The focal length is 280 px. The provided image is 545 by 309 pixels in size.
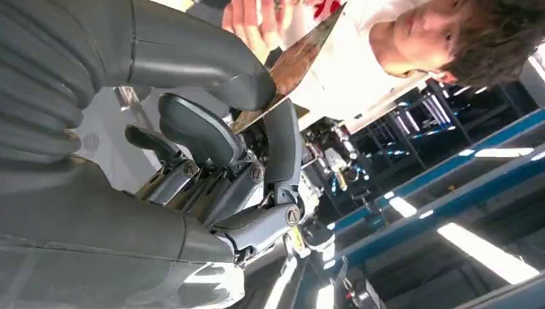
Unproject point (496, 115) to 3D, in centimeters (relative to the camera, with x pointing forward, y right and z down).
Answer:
(522.3, 422.1, -74.1)

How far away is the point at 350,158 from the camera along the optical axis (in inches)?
160.72

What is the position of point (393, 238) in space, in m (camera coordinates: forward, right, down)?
(3.568, 1.556, 1.080)

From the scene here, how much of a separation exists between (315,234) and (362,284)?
1.447 feet

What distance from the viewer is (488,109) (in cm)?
527.8

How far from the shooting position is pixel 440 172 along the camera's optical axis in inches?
197.13

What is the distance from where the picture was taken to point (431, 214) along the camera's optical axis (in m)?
3.468

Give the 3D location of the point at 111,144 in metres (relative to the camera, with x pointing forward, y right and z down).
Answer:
(1.369, -0.787, -0.049)

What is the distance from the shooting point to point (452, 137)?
17.793ft

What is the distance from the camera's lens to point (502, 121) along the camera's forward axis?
518.6 centimetres

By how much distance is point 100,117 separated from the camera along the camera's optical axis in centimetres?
138.4

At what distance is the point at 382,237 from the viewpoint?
11.781 ft

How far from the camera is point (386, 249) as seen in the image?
11.872ft

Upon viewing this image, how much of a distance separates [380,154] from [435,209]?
2.619 meters

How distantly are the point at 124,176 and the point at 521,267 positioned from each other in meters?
2.595

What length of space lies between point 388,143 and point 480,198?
2.613 m
